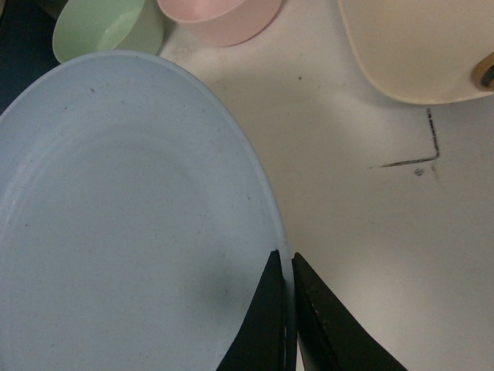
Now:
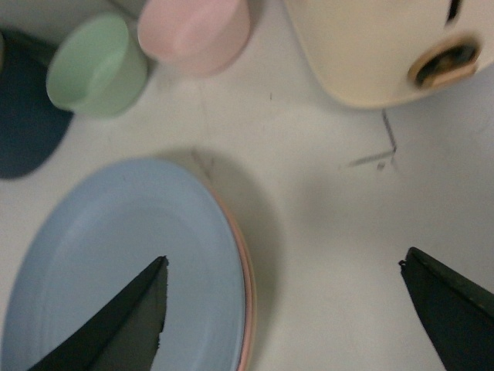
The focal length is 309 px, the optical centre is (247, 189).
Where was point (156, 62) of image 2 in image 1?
[174, 25]
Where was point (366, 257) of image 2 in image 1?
[390, 272]
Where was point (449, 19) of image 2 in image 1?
out of view
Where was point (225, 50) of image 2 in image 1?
[254, 19]
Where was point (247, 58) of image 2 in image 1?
[277, 30]
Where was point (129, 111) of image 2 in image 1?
hidden
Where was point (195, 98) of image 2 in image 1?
[215, 70]
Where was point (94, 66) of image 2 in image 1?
[106, 22]
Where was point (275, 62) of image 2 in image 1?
[309, 38]
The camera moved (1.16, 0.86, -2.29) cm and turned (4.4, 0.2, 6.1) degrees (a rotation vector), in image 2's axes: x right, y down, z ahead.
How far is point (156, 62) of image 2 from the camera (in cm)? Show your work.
Match in image 1: (174, 25)
Lens distortion: small
Corrected for the turn = (174, 25) rotated by (-4.4, -0.2, -6.1) degrees = (160, 62)
Disparity in x = 160 − 156 = 4 px, too small to triangulate
Depth by eye ≈ 35.0 cm
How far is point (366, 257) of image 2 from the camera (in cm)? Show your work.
Match in image 1: (390, 272)
Lens distortion: small
Corrected for the turn = (390, 272) rotated by (-4.4, -0.2, -6.1) degrees = (401, 282)
Disparity in x = 401 − 366 = 35 px
Pixels from centre = 401 − 247 = 154 px
Depth = (focal length × move right − pixels from centre × move ahead) ÷ disparity = (309 × 1.16 − 154 × (-2.29)) ÷ 35 = (358.44 − (-352.66)) ÷ 35 = 711.1 ÷ 35 = 20.3 cm
